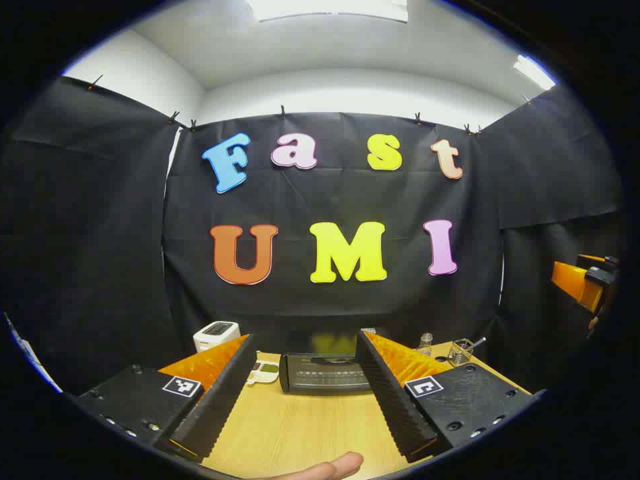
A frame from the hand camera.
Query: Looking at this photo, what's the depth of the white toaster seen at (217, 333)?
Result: 64.4 centimetres.
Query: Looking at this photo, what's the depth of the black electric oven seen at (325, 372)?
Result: 50.1 centimetres.
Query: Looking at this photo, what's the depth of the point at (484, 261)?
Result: 89.5 centimetres.
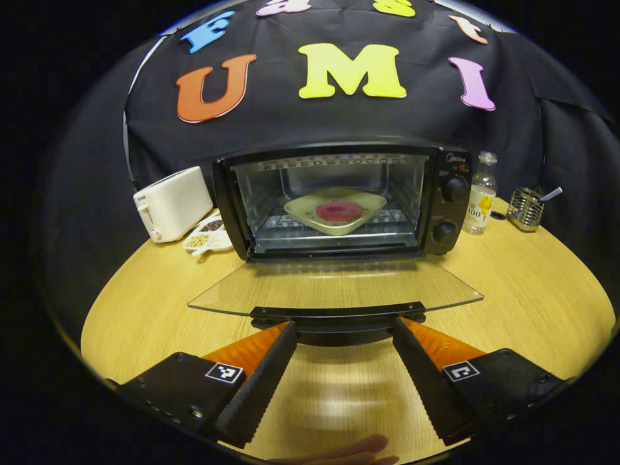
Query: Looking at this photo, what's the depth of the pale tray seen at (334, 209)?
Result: 35.7 centimetres.
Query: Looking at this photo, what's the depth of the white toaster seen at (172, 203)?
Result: 43.0 centimetres.
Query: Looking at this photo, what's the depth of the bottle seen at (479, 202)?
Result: 29.4 centimetres.
